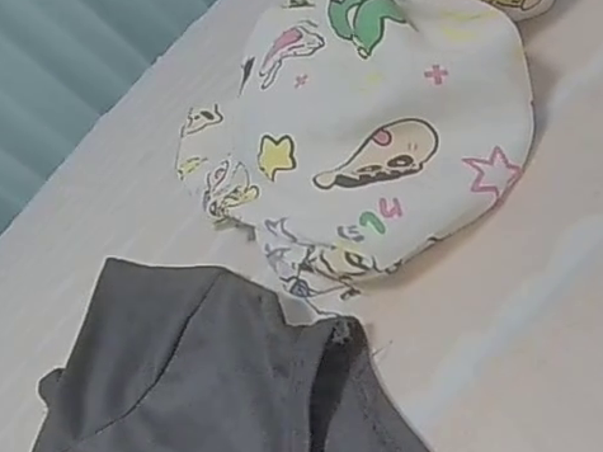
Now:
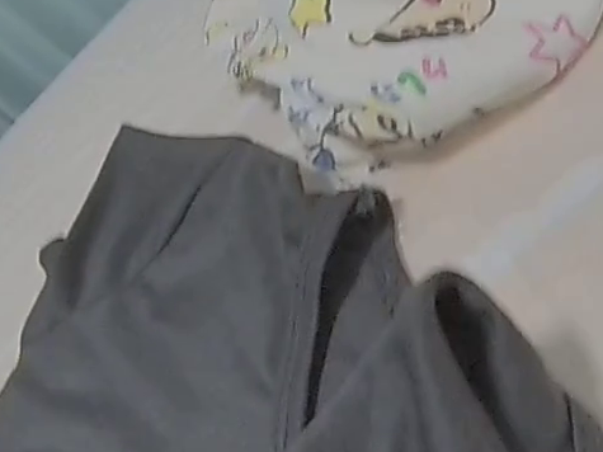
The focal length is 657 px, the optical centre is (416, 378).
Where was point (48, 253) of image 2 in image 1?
[48, 384]
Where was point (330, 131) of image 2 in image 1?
[304, 267]
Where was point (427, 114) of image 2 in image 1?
[387, 248]
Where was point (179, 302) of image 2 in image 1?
[180, 428]
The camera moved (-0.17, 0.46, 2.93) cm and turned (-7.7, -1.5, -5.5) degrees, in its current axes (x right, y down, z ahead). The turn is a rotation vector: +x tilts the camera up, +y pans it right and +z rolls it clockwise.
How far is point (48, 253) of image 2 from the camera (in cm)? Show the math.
Same point in image 1: (48, 384)
Lens distortion: too large to triangulate
Depth ≈ 35.0 cm
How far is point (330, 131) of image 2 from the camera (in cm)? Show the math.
Same point in image 1: (304, 267)
Lens distortion: too large to triangulate
Depth ≈ 22.5 cm
